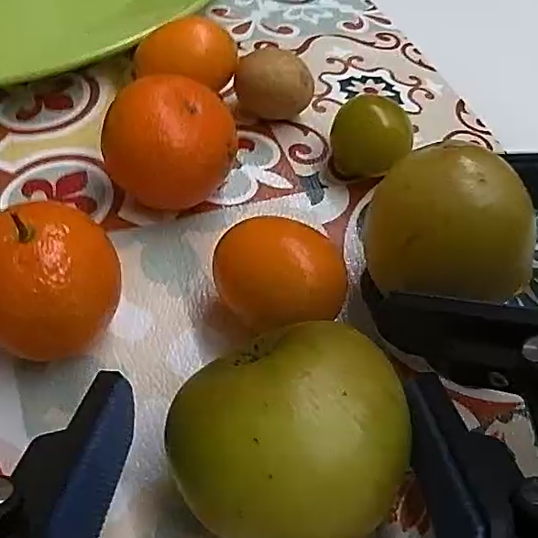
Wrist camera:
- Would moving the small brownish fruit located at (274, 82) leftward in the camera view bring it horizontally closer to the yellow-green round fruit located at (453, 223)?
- No
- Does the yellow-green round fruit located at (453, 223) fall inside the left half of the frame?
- No
